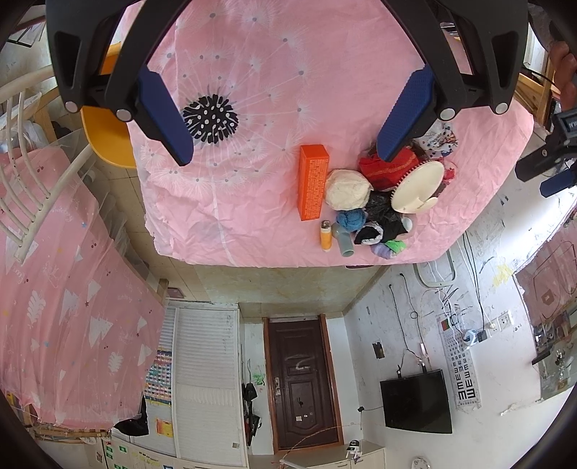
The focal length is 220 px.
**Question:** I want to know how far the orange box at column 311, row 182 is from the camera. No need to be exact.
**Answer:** About 224mm.

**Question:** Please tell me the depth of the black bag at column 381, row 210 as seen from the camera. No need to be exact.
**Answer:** About 257mm.

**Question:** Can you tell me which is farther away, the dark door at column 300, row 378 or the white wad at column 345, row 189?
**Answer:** The dark door.

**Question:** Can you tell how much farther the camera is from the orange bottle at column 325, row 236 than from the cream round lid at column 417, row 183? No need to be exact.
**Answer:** About 107mm.

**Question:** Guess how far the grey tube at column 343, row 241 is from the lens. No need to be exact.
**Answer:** About 303mm.

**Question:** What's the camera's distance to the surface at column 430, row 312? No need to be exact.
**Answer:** About 1286mm.

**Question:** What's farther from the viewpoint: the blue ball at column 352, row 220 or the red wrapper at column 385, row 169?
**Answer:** The blue ball.

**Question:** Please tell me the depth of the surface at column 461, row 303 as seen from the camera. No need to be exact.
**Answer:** About 1003mm.

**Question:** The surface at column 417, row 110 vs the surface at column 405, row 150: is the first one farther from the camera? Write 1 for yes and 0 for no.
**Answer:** 0

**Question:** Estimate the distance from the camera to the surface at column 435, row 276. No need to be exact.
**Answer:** About 1269mm.

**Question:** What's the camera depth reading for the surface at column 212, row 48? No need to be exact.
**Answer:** About 128mm.

